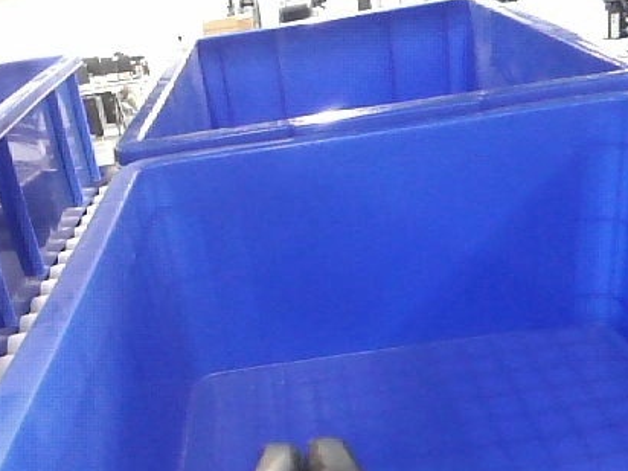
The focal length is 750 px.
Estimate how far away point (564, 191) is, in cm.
48.8
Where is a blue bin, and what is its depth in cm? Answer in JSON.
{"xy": [384, 69], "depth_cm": 92.2}
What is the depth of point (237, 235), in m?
0.493
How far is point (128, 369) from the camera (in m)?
0.369
